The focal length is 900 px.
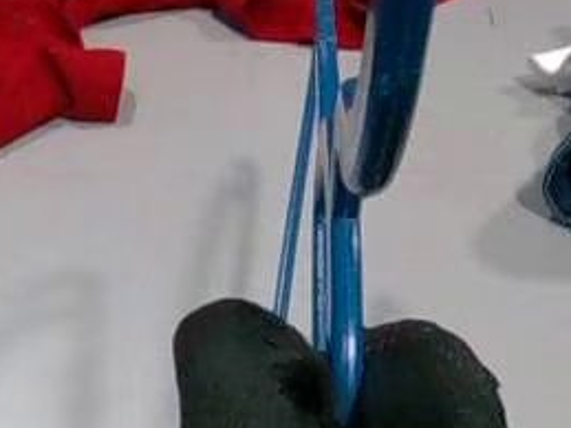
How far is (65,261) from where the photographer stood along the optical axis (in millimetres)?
302

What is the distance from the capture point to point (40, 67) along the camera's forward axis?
0.393 metres

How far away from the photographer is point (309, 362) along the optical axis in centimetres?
8.2

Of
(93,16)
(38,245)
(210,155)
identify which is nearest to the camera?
(38,245)

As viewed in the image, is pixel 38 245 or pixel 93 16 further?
pixel 93 16

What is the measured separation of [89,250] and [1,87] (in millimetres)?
120

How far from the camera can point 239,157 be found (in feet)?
1.218

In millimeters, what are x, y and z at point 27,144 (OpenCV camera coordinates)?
(-108, -29, 373)

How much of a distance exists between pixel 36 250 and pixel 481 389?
25.0cm

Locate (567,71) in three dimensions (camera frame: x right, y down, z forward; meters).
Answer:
(0.136, -0.068, 0.435)

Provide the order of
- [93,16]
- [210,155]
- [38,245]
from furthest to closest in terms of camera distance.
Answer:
[93,16]
[210,155]
[38,245]

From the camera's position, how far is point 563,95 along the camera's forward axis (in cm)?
44.3

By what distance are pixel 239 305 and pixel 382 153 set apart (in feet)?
0.092

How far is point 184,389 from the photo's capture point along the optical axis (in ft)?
0.270

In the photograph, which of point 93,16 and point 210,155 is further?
point 93,16

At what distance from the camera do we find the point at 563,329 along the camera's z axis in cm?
28.3

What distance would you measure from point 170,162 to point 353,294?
0.280m

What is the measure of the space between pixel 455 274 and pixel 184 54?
223 mm

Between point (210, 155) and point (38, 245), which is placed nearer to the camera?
point (38, 245)

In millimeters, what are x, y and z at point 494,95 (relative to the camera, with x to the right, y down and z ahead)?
(102, -57, 440)

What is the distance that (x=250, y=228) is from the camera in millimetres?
325

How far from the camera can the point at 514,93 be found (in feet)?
1.455

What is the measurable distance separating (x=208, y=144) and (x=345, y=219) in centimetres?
28.3
